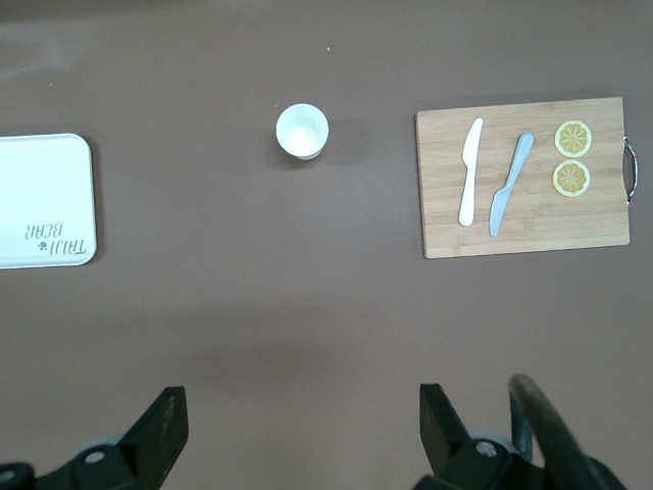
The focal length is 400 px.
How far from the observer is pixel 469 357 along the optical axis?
2.156 ft

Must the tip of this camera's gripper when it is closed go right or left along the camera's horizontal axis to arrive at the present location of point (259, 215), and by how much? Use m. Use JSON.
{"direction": "left", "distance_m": 0.105}

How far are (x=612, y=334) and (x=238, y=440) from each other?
25.75 inches

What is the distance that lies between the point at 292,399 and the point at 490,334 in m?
0.350

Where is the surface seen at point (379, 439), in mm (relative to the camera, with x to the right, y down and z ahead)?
(85, 326, 664)

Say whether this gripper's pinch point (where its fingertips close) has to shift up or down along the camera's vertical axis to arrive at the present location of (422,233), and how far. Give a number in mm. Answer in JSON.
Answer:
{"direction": "up", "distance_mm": 82}

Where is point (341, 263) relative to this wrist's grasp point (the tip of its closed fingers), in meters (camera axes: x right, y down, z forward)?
(0.031, -0.031, 0.495)

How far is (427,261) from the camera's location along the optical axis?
0.655 metres

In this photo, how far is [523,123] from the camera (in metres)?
0.636

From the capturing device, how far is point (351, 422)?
0.665m

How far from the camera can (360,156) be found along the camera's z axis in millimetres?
653

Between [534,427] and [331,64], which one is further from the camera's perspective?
[331,64]

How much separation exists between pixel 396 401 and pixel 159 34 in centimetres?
73.3

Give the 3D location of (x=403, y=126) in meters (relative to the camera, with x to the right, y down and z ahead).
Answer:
(0.123, -0.199, 0.650)

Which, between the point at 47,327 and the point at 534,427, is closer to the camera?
the point at 534,427

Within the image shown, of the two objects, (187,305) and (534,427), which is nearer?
(534,427)

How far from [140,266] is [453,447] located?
65.8cm

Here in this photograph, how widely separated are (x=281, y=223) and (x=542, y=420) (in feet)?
1.890

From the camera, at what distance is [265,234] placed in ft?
2.166

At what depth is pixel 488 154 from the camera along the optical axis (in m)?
0.639

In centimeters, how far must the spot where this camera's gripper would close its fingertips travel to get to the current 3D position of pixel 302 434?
56.7

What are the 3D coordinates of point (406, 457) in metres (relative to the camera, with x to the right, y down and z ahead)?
(0.131, 0.358, 0.664)

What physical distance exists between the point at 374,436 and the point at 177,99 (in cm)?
65.7

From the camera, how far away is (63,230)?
2.175 feet

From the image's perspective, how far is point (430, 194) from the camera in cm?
64.4
